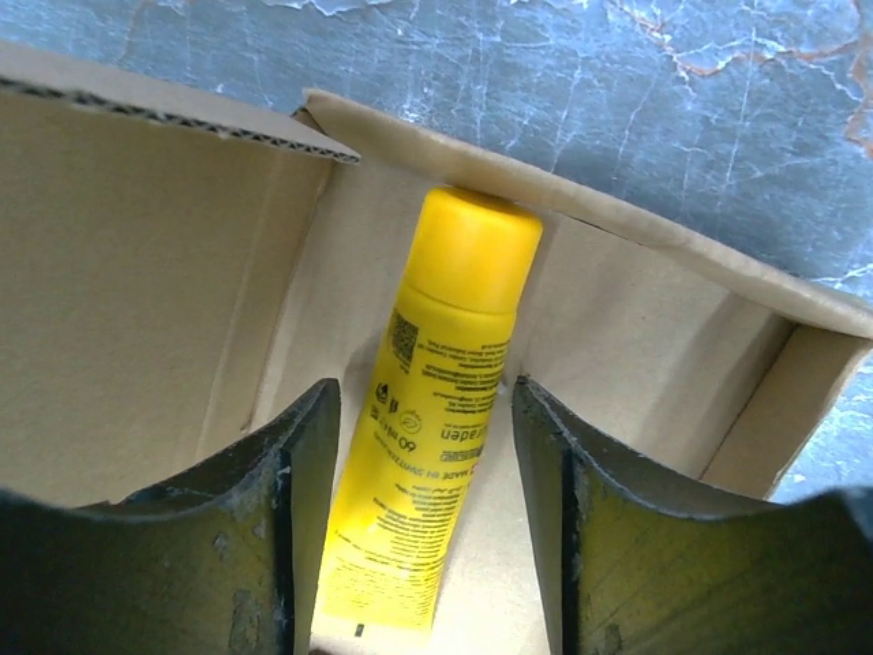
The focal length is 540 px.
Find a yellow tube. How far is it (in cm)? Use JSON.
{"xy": [428, 401], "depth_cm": 12.9}
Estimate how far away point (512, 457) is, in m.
0.160
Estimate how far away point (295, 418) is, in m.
0.114
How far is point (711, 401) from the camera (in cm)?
14.6
